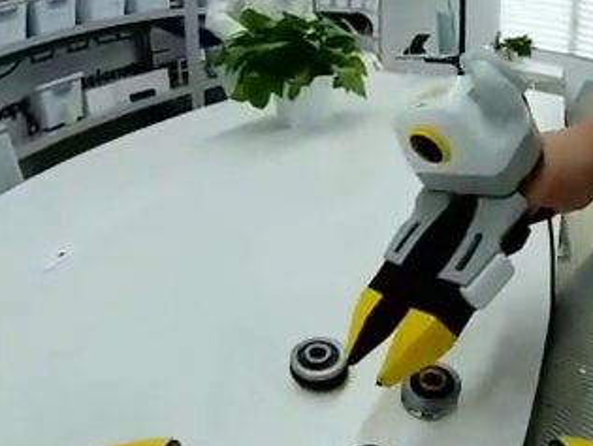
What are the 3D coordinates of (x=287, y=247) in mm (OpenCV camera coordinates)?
(-11, 28, 459)

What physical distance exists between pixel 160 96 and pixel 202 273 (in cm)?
227.8

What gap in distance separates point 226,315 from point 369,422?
17.2 centimetres

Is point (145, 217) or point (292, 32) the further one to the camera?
point (292, 32)

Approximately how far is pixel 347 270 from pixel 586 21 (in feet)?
18.249

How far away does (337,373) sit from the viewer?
0.876 feet

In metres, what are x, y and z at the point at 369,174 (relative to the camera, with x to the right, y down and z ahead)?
(0.118, -0.081, 0.644)

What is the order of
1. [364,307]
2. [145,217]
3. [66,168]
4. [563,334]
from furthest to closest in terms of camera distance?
[66,168] → [145,217] → [563,334] → [364,307]

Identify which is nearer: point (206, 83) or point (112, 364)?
point (112, 364)

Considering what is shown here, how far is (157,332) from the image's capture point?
348 mm

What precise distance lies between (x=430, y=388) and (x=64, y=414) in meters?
0.293

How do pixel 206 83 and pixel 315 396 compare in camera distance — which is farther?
pixel 206 83

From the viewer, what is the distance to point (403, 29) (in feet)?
16.485

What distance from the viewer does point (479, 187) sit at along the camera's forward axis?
21.2 cm

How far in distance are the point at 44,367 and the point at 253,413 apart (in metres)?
0.226

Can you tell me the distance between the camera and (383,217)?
0.504 metres

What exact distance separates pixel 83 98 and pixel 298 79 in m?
1.965

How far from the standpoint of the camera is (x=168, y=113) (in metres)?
2.915

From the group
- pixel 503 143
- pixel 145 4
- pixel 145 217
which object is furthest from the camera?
pixel 145 4

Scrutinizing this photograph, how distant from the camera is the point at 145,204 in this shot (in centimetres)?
62.8

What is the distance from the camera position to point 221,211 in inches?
22.34

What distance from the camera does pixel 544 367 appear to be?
0.290 meters

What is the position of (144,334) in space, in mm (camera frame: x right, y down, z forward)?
(-148, 99, 348)
